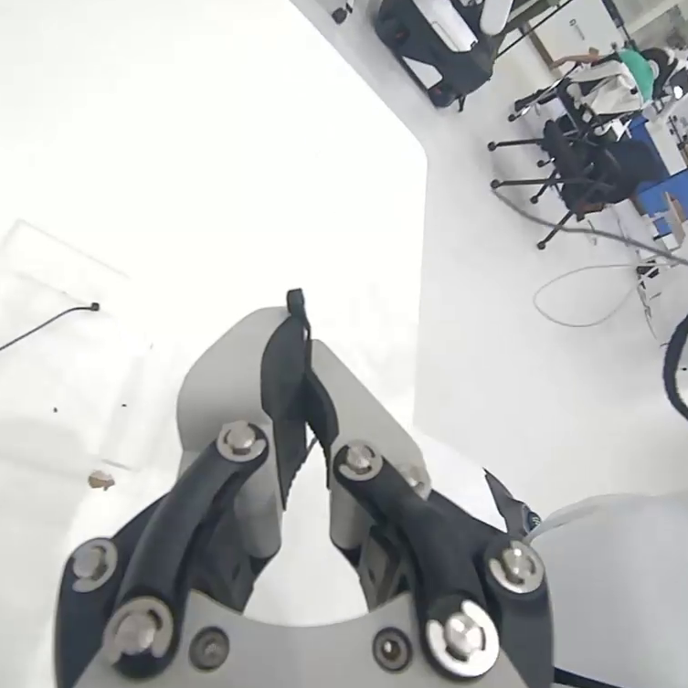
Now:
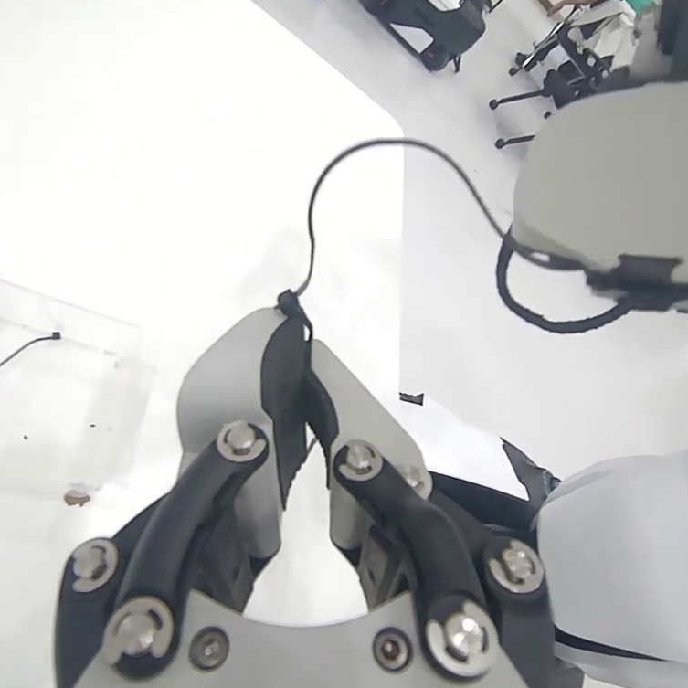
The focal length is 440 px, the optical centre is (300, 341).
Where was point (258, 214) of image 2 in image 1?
[294, 214]
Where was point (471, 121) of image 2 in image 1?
[469, 159]
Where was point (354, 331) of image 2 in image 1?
[377, 342]
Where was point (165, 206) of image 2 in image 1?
[209, 193]
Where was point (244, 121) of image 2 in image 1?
[286, 122]
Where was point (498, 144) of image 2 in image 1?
[493, 185]
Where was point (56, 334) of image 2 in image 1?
[94, 305]
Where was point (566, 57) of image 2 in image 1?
[563, 110]
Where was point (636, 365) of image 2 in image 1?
[605, 412]
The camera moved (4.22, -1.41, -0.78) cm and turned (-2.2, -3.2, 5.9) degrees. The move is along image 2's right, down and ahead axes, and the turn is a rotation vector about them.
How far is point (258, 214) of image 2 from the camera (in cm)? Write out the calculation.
Same point in image 1: (294, 214)
Lens distortion: small
Corrected for the turn = (294, 214) rotated by (2.2, 3.2, -5.9) degrees = (305, 196)
Shift in x = 305 − 258 = 47 px
Pixels from centre = 305 − 300 = 5 px
Depth = (focal length × move right − pixels from centre × move ahead) ÷ shift = (440 × 4.22 − 5 × (-0.78)) ÷ 47 = (1856.8 − (-3.9)) ÷ 47 = 1860.7 ÷ 47 = 39.6 cm
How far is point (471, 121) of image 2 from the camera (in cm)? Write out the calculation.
Same point in image 1: (469, 159)
Lens distortion: small
Corrected for the turn = (469, 159) rotated by (2.2, 3.2, -5.9) degrees = (480, 116)
Shift in x = 480 − 471 = 9 px, too small to triangulate
Estimated depth ≈ 238.3 cm
